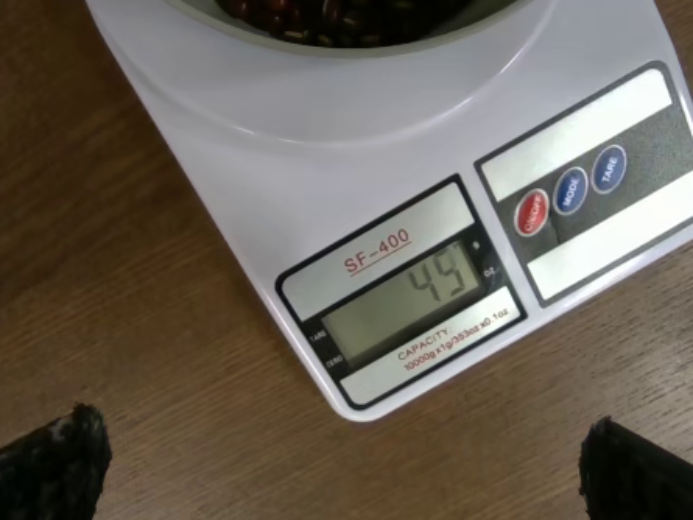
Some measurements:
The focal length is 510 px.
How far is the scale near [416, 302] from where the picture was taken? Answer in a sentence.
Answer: I'd say 167mm.
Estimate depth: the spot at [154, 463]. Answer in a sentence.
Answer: The camera is 190mm from the spot at [154, 463].
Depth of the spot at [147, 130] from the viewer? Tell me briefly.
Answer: Somewhere near 177mm.
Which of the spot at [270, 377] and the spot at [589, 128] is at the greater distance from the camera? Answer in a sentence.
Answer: That's the spot at [270, 377].
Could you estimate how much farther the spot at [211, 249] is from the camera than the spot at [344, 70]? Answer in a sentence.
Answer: The spot at [211, 249] is farther by 42mm.
